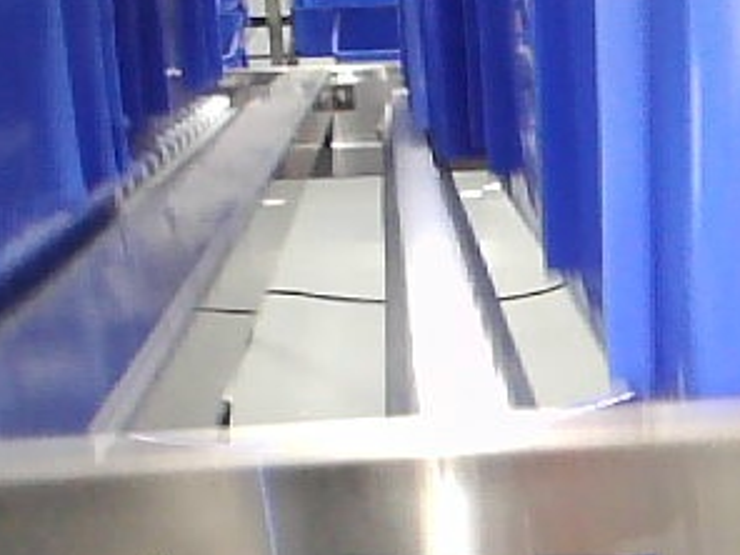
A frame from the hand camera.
Prompt: Which object has the greater depth, pixel column 286, row 453 or pixel column 426, row 46?
Response: pixel column 426, row 46

Prompt: Which object has the greater depth, pixel column 371, row 501 or pixel column 558, row 248?
Response: pixel column 558, row 248

Prompt: Could you check if pixel column 711, row 323 is closer to the camera than 10 cm?
Response: no

Prompt: If I'm looking through this camera, how far away is pixel column 621, row 531, in centimetres? Leave out the unit.
Response: 23.1

Prompt: please estimate depth for pixel column 721, row 246
Use centimetres. Leave out the unit.
Response: 21.7

Prompt: How far do you reckon pixel column 558, row 248 is from pixel column 721, row 246, in centimetres? Leave out the unit.
Response: 11.2

